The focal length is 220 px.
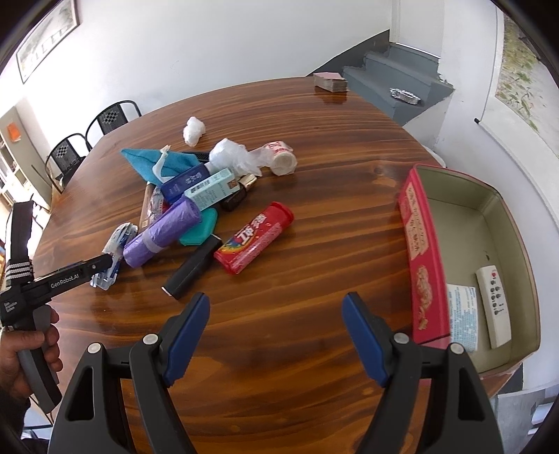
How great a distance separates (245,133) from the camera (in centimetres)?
38.5

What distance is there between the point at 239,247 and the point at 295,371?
0.411ft

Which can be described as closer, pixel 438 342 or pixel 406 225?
pixel 438 342

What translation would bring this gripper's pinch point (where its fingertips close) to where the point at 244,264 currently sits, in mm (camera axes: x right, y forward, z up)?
(-31, 77, 11)

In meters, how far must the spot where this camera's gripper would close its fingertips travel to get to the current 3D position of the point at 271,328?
0.072

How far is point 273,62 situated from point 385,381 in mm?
2028

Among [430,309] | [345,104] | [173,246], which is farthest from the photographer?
[345,104]

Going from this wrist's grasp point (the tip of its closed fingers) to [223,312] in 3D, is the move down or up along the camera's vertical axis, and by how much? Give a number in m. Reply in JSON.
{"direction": "down", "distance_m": 0.035}

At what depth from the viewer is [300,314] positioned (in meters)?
0.189

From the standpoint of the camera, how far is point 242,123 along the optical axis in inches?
16.39

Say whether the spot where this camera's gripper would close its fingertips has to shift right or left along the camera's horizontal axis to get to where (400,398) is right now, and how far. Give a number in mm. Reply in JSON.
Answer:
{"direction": "right", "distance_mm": 36}

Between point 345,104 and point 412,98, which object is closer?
point 345,104

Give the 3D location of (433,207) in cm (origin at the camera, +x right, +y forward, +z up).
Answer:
(22.1, 23.9, 4.3)

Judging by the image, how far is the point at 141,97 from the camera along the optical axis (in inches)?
55.00

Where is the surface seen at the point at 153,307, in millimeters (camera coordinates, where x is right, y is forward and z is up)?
(-136, 203, -76)

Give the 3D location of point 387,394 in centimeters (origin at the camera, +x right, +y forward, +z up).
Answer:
(3.3, 4.5, -4.6)

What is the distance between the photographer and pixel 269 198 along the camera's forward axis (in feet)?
0.904

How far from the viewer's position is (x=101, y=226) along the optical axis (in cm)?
29.0

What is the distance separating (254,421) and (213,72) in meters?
2.085

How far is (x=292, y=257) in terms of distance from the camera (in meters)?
0.224

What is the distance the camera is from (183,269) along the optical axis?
208mm

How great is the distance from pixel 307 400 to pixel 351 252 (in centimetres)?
15.4

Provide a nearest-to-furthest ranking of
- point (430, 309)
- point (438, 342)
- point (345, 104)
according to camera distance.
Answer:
1. point (438, 342)
2. point (430, 309)
3. point (345, 104)

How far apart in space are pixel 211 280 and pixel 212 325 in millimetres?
48

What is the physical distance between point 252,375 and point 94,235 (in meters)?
0.347

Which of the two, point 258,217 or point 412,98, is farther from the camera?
point 412,98

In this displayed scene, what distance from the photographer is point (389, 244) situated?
8.66 inches
